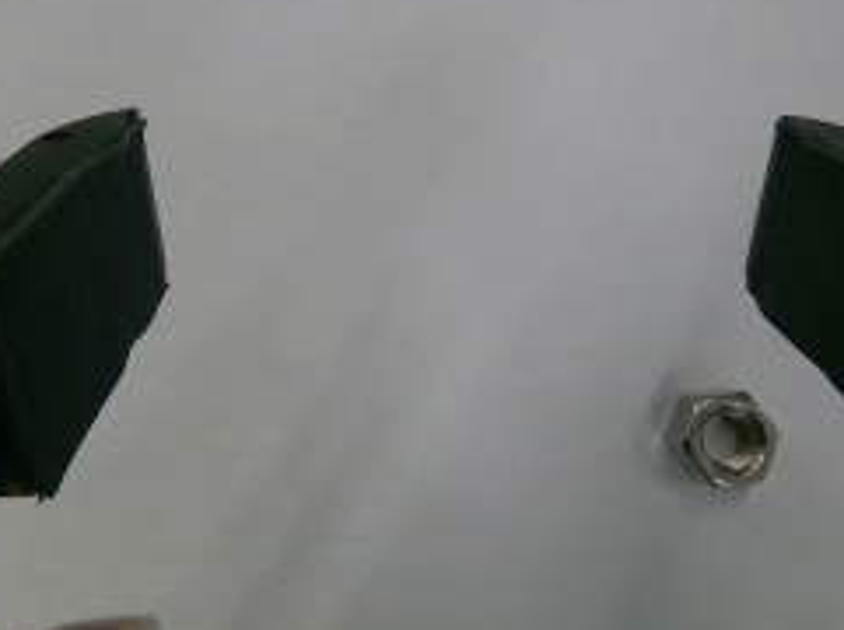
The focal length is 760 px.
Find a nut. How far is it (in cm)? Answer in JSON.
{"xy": [719, 432], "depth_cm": 18.2}
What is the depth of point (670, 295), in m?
0.189
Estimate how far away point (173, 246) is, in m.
0.189
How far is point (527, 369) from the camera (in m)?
0.185
